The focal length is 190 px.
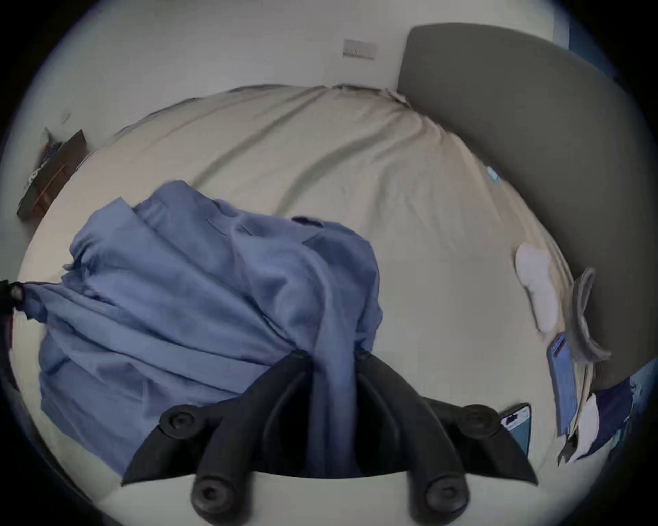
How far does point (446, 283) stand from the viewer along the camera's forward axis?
0.557 feet

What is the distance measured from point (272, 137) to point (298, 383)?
0.364m

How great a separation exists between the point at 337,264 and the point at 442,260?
125mm

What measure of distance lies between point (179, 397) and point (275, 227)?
0.486ft

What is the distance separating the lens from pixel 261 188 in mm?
209

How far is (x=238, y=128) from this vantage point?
0.315 m

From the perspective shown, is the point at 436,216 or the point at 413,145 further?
the point at 413,145

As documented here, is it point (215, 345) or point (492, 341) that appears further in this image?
point (492, 341)

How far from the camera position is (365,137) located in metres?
0.324

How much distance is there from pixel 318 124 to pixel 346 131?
0.067 meters

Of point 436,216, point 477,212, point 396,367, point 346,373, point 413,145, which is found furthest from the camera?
point 413,145

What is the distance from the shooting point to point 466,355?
0.133 metres

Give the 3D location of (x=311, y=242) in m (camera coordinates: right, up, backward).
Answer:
(-0.012, 0.015, -0.135)

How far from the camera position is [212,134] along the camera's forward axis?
0.986 feet

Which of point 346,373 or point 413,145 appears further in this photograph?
point 413,145

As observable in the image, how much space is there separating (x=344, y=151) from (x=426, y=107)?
0.721 m

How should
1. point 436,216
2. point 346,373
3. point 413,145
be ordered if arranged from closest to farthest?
point 346,373, point 436,216, point 413,145

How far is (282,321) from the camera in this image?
114mm

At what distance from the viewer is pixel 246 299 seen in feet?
0.424

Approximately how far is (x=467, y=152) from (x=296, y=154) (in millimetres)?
478

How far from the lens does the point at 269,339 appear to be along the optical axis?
0.117 meters

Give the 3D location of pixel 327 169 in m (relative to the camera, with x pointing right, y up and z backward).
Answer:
(-0.002, 0.127, -0.243)

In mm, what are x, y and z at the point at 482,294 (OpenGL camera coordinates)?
(167, -34, -168)
